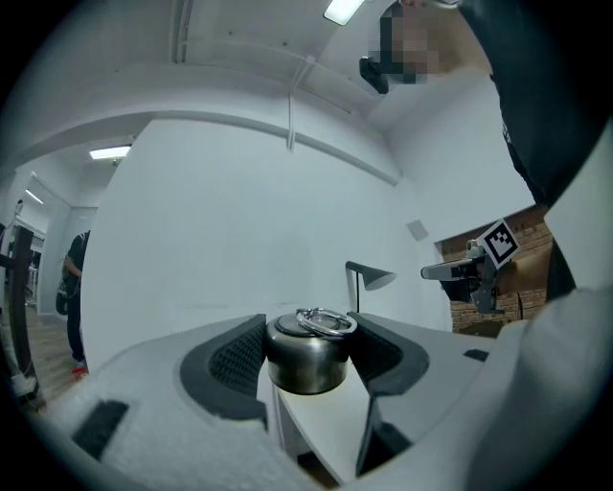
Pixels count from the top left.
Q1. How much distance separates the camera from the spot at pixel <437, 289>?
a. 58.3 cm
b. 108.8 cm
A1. b

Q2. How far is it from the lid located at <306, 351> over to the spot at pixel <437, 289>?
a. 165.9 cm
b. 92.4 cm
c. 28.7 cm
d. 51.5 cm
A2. a

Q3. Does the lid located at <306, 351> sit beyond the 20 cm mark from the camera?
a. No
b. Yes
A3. a

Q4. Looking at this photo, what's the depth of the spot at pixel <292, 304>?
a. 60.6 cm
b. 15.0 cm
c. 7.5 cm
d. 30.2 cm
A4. a

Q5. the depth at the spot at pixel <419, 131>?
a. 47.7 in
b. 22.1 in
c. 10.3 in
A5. a

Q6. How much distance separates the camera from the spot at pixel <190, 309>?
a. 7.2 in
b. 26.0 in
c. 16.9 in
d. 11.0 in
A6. c

